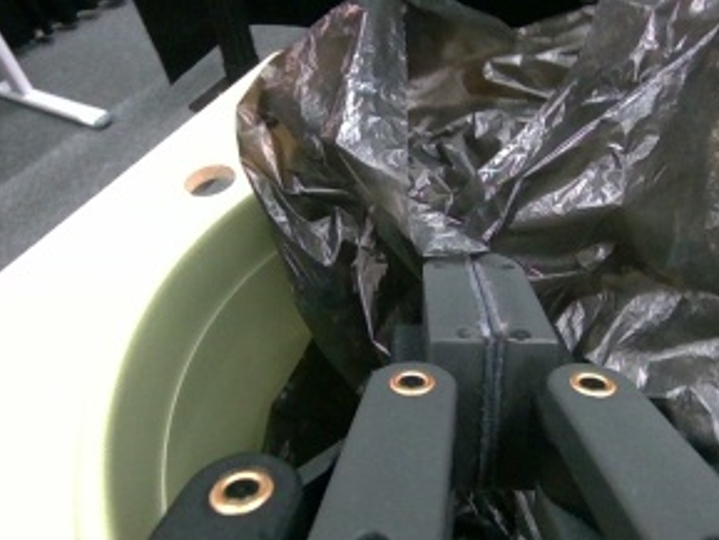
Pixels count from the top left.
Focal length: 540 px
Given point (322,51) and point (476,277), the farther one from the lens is point (322,51).
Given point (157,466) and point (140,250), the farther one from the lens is point (140,250).
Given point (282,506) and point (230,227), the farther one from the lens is point (230,227).
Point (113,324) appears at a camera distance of 42.7 cm.
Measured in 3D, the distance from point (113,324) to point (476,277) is 38.3 cm.
